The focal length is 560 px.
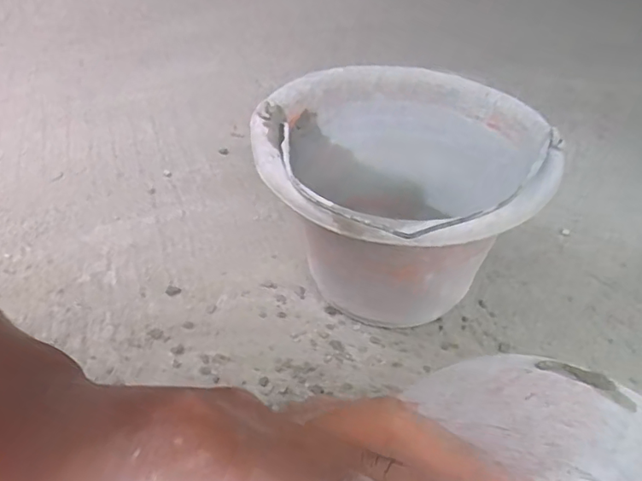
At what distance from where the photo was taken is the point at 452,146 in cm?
55.8

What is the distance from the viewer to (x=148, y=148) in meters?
0.70

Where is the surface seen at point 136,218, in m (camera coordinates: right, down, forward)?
(-0.196, -0.023, 0.609)

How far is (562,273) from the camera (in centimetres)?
55.8

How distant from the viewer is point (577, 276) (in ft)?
1.83

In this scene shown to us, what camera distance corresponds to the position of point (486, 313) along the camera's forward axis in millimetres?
522

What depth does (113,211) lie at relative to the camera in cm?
61.6

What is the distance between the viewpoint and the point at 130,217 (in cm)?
61.0

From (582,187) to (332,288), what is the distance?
1.294ft

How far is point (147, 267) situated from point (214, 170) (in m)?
0.17

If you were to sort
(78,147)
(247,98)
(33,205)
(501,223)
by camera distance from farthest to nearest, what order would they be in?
(247,98) → (78,147) → (33,205) → (501,223)

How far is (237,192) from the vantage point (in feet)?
2.13

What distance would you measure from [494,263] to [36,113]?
611 millimetres

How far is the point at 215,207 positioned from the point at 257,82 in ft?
0.96

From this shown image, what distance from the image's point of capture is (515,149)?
499mm

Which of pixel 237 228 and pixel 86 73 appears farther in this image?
pixel 86 73

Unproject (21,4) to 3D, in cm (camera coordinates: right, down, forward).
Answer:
(-51.6, -40.8, 100.1)

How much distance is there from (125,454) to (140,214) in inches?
20.21

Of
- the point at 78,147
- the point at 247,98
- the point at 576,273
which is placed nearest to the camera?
the point at 576,273

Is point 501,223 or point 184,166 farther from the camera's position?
point 184,166

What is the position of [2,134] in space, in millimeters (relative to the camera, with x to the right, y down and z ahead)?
(-396, -133, 725)

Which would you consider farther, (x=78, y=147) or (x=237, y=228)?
(x=78, y=147)

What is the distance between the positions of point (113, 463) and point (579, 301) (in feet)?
1.64
